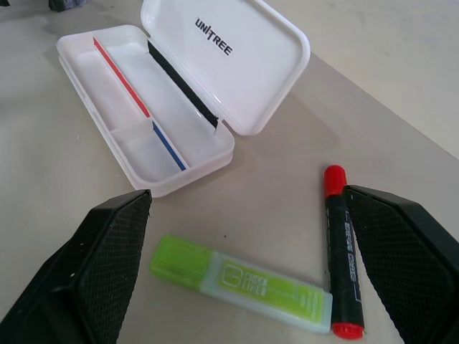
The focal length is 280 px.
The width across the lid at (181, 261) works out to 0.035 m.
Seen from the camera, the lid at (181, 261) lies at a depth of 0.180 m.
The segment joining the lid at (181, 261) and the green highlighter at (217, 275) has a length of 0.025 m.
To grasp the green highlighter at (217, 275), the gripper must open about 0.027 m.
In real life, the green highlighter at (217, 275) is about 0.118 m long.
